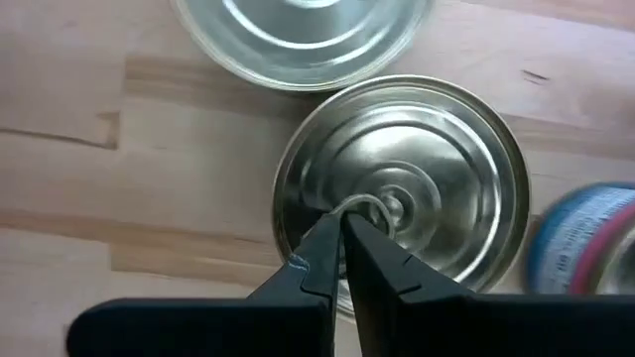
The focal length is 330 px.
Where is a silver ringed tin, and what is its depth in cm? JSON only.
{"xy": [402, 193], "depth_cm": 12.7}
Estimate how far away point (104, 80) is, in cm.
13.9
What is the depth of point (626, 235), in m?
0.114
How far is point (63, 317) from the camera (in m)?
0.155
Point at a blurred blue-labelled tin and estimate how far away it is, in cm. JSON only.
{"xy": [585, 243], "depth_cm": 12.2}
